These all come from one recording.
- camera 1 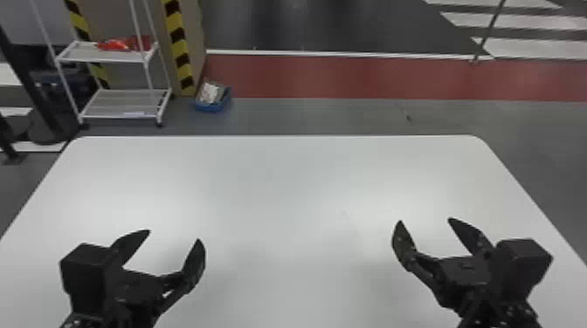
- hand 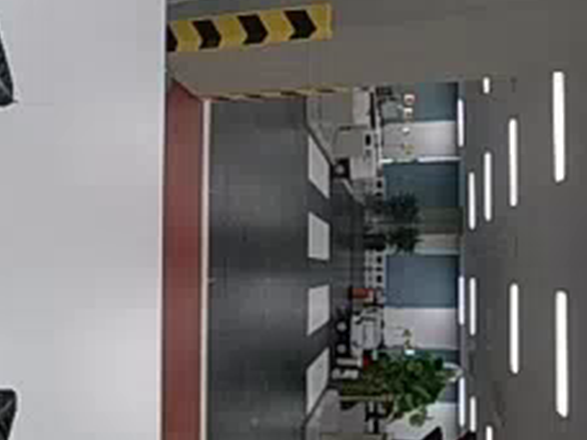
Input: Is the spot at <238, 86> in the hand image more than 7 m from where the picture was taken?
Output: No
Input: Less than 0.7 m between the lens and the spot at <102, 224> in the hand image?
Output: Yes
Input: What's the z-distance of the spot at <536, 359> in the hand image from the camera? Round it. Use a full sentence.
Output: Seen from the camera, the spot at <536, 359> in the hand image lies at a depth of 7.4 m.
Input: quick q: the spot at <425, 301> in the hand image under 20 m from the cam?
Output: Yes
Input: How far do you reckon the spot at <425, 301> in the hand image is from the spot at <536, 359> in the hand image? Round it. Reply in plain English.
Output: Straight-line distance, the spot at <425, 301> in the hand image to the spot at <536, 359> in the hand image: 3.2 m.
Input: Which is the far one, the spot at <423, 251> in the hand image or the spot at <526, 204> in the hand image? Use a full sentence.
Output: From the camera's viewpoint, the farther of the spot at <423, 251> in the hand image and the spot at <526, 204> in the hand image is the spot at <423, 251> in the hand image.
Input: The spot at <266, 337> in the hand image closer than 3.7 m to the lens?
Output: No
